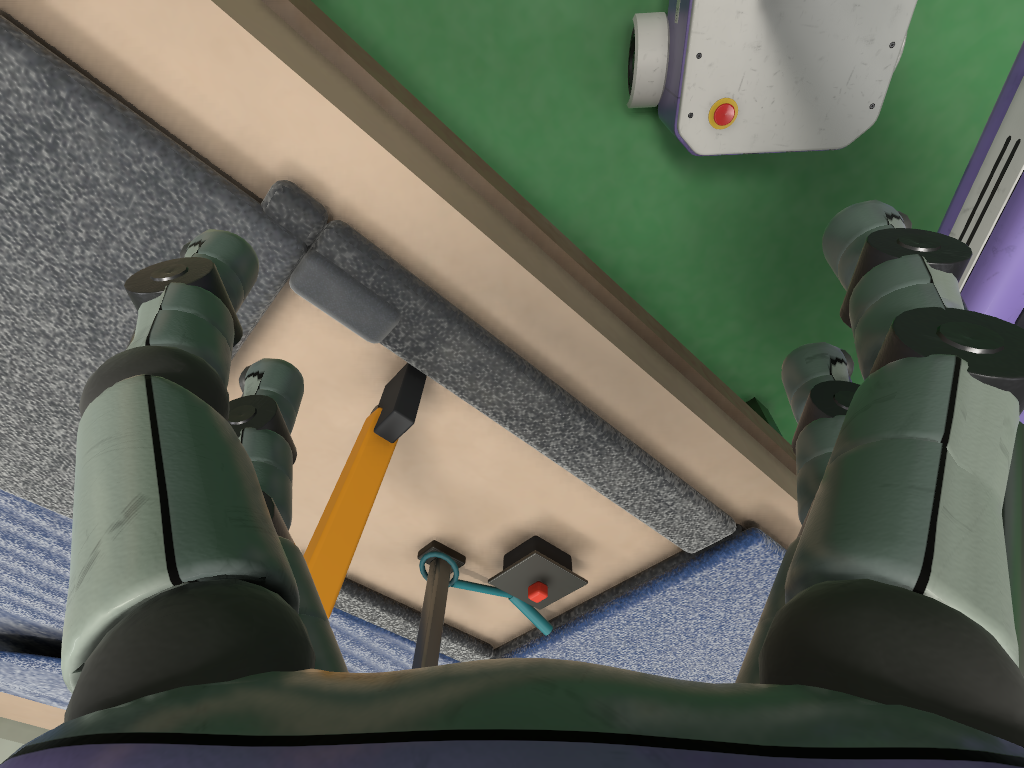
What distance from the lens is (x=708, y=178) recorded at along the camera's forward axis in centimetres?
118.2

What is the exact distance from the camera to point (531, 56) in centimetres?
105.0

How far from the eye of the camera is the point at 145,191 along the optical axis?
41.9 cm

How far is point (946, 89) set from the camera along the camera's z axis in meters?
1.063

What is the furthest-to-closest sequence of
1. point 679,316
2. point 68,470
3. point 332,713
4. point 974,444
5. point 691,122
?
point 679,316, point 691,122, point 68,470, point 974,444, point 332,713

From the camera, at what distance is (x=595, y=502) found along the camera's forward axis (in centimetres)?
68.2

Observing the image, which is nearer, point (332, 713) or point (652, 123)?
point (332, 713)

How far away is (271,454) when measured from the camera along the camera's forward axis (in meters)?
0.117

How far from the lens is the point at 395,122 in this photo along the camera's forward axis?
0.481 meters

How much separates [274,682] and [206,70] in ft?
1.602

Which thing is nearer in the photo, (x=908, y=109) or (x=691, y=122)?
(x=691, y=122)

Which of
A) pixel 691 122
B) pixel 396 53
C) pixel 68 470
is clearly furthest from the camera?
pixel 396 53

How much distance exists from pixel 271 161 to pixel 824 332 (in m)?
1.428

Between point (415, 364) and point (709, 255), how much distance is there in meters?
1.005

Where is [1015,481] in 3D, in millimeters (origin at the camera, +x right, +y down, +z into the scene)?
(58, 11, 61)

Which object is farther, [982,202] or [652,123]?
[652,123]

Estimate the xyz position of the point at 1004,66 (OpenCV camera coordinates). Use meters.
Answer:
(0.969, -0.624, 1.037)

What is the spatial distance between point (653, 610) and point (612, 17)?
3.464 feet

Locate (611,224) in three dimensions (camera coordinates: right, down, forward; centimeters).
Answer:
(23.6, -37.9, 125.2)

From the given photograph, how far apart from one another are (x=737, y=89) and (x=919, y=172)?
613 millimetres

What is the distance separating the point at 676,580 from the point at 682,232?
852 mm

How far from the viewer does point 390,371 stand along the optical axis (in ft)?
1.847

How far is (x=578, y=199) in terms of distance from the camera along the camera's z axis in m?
1.219
